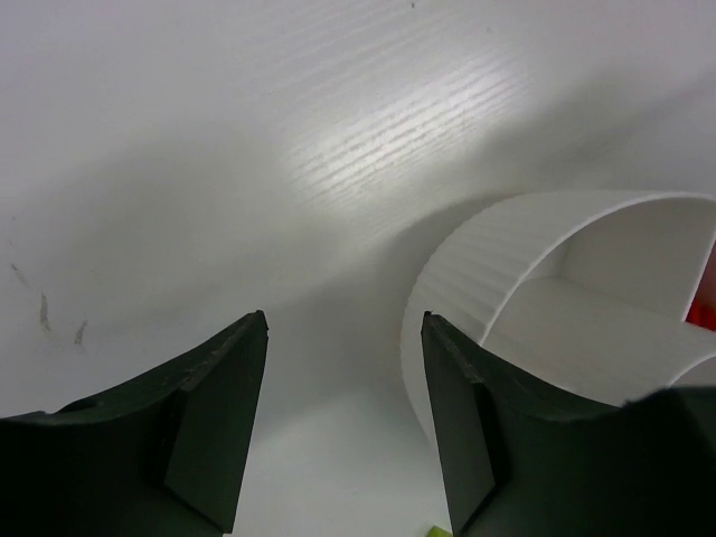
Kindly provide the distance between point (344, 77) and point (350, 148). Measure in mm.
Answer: ~31 mm.
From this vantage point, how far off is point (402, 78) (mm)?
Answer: ~205 mm.
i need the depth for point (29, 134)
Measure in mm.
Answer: ~180 mm.
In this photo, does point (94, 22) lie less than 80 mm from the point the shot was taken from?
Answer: No.
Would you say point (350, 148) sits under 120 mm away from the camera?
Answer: No.
